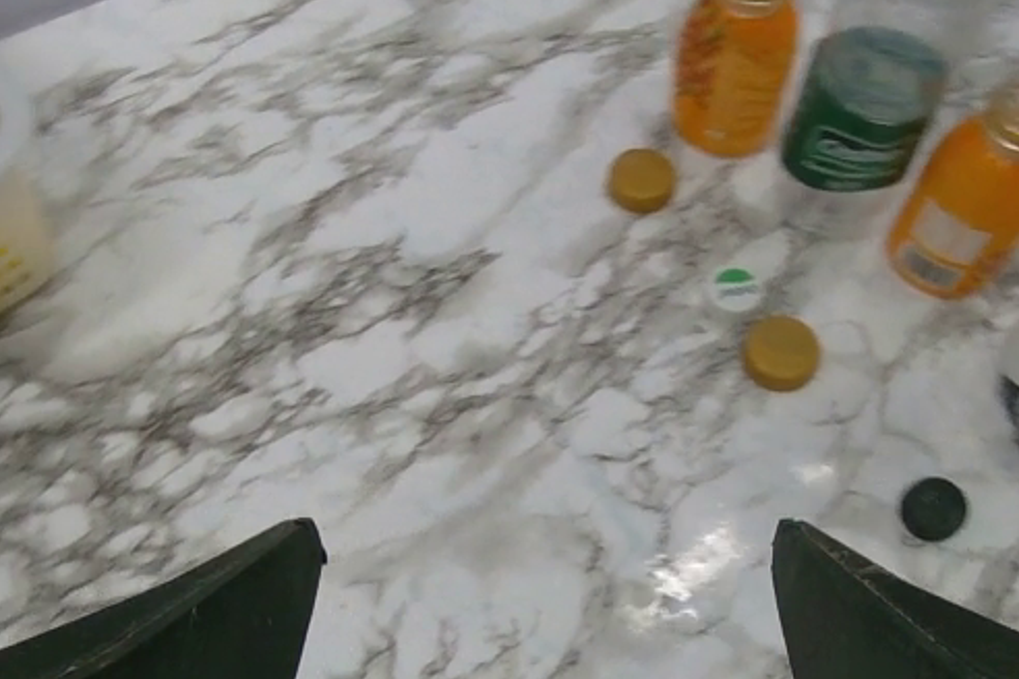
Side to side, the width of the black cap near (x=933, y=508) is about 1.2 inches.
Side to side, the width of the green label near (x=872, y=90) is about 2.4 inches.
